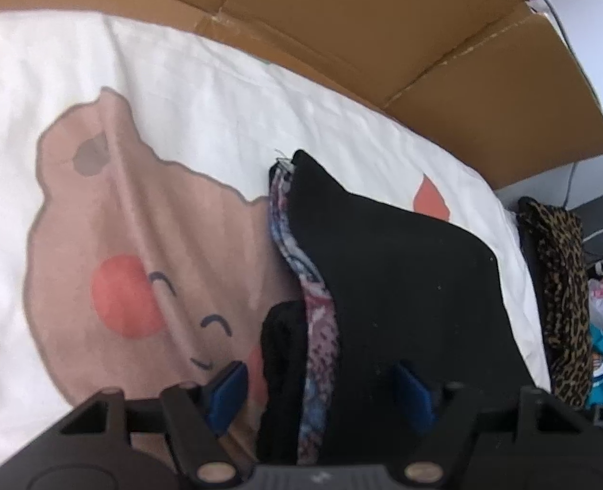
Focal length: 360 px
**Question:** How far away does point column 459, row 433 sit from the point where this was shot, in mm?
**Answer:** 64 mm

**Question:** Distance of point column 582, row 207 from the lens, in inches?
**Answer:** 26.2 in

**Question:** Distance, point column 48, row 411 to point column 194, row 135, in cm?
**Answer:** 15.3 cm

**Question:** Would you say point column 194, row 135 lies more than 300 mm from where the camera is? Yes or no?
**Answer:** no

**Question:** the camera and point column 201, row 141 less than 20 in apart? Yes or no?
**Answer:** yes

